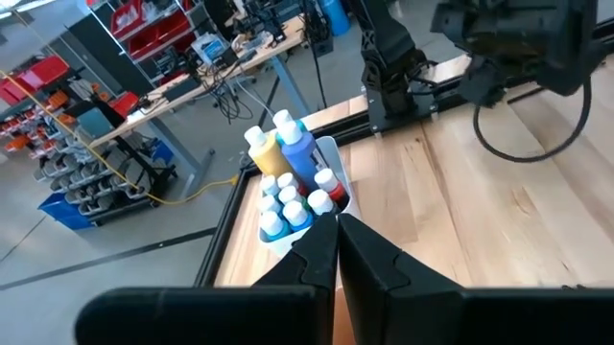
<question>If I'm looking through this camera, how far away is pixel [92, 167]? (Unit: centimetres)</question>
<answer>About 257 cm.</answer>
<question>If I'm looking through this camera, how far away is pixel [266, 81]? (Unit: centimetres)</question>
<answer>About 378 cm.</answer>
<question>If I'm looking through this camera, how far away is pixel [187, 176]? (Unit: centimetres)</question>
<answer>About 297 cm.</answer>
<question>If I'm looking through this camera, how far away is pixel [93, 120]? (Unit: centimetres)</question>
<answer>About 221 cm.</answer>
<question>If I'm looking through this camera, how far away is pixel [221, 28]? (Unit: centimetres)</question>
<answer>About 401 cm.</answer>
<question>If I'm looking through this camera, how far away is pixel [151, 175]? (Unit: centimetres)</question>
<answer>About 285 cm.</answer>
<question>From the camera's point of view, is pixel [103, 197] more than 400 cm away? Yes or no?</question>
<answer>no</answer>
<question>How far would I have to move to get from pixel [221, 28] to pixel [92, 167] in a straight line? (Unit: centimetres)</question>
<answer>Straight line: 243 cm.</answer>
